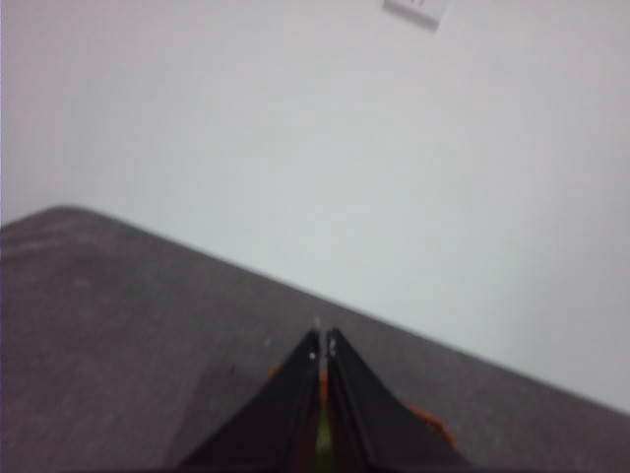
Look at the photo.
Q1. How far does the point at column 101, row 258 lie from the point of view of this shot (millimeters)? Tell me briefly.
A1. 625 millimeters from the camera.

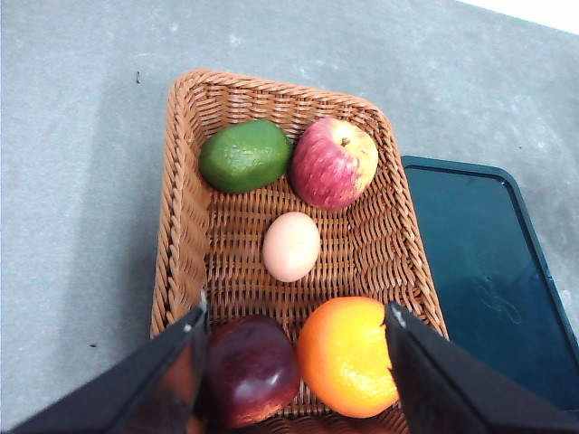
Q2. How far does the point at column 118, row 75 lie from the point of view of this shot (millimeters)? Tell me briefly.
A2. 396 millimeters from the camera.

